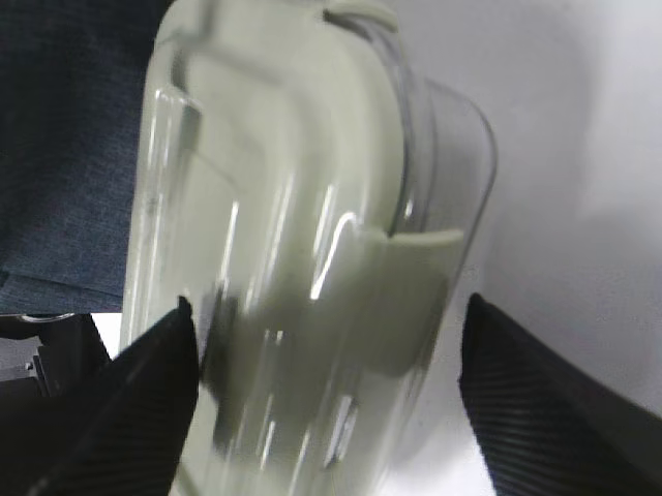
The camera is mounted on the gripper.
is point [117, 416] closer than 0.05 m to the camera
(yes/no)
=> No.
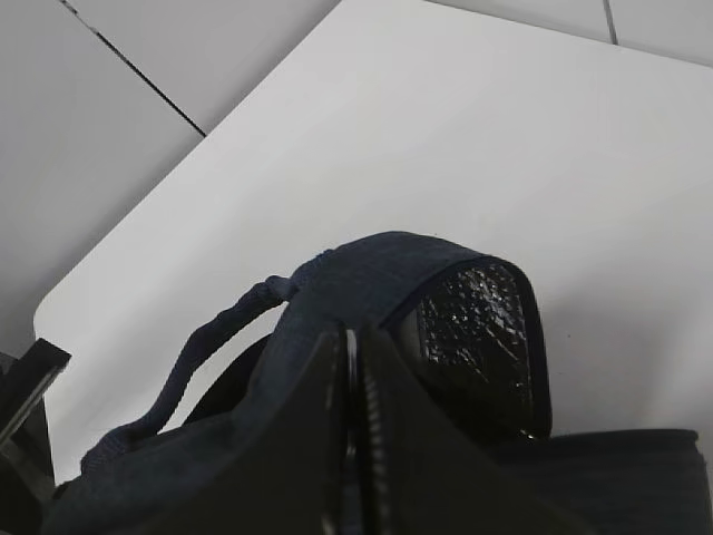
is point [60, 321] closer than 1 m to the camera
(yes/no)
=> Yes.
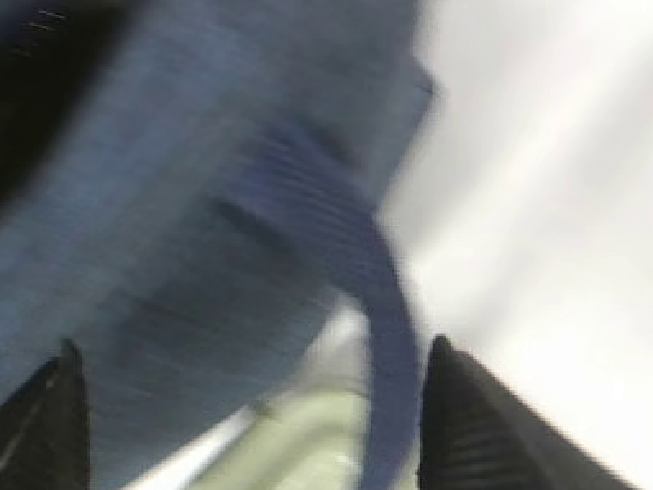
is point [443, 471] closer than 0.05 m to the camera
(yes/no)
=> No.
